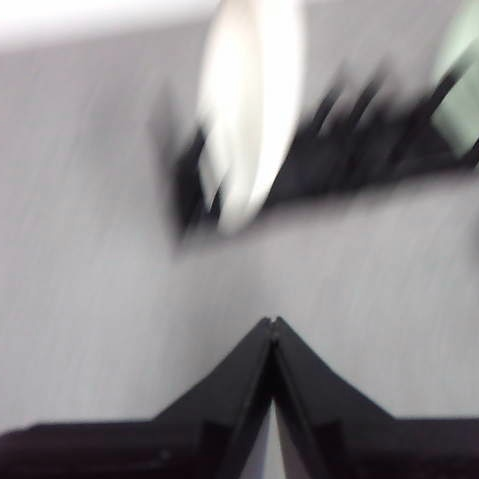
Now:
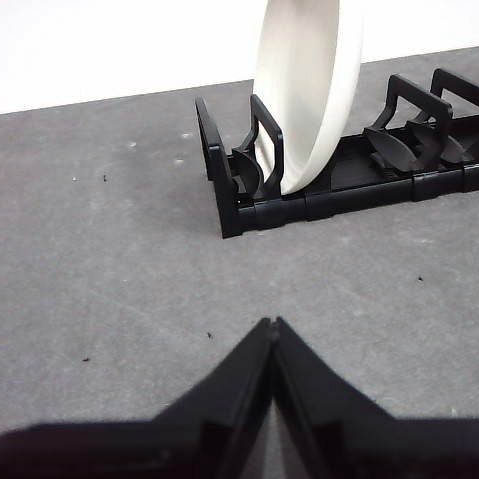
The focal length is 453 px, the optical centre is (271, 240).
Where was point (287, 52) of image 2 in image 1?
[237, 65]
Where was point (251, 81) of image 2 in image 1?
[208, 18]
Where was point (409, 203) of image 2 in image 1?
[330, 208]
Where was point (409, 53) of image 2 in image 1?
out of view
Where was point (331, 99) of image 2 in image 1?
[264, 171]
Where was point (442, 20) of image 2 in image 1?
out of view
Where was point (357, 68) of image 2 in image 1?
[285, 150]
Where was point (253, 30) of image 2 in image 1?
out of view
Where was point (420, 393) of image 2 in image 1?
hidden
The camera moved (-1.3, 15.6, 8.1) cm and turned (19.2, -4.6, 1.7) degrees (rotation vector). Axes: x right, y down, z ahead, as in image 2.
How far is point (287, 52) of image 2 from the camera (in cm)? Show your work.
Match in image 1: (237, 65)
Lens distortion: small
With the camera's turn undone = (237, 65) rotated by (-19.2, 4.6, -1.7) degrees = (272, 226)
Parallax in y = 226 - 52 = 174 px
Pixels from centre = 226 - 240 = -14 px
Depth = (focal length · move down - pixels from centre · move ahead) / parallax = (453 · 15.6 - (-14) · 8.1) / 174 = (7066.8 - (-113.4)) / 174 = 7180.2 / 174 = 41.3 cm
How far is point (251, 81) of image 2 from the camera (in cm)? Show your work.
Match in image 1: (208, 18)
Lens distortion: small
With the camera's turn undone = (208, 18) rotated by (-19.2, 4.6, -1.7) degrees = (245, 187)
Parallax in y = 187 - 81 = 106 px
Pixels from centre = 187 - 240 = -53 px
Depth = (focal length · move down - pixels from centre · move ahead) / parallax = (453 · 15.6 - (-53) · 8.1) / 106 = (7066.8 - (-429.3)) / 106 = 7496.1 / 106 = 70.7 cm
